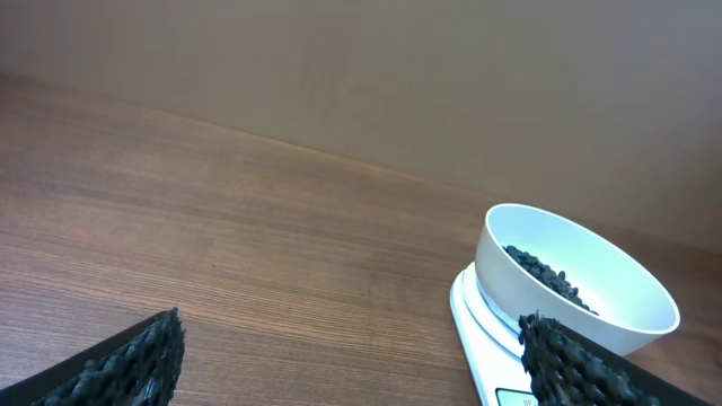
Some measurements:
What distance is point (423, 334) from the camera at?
335 mm

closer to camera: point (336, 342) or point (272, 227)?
point (336, 342)

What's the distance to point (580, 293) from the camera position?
382 mm

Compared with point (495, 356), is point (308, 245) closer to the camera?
no

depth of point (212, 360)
256 mm

